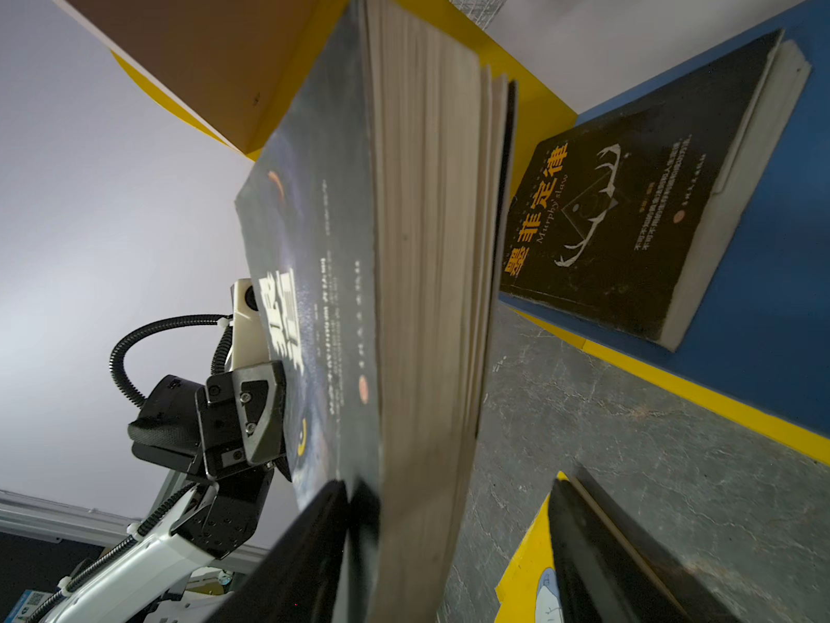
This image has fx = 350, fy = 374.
Q: Which side of the black book at 634,193 is its far side from the gripper, left or right, as the camera sees it?
A: right
Q: From the middle of the image, which direction, right or left, should a sideways sweep go so that it meets the blue board at 814,336 on its way to the border?
A: right
Q: After a vertical cut through the gripper's center, which piece, left or right, should I keep to hold on to the black book at 634,193?
A: right
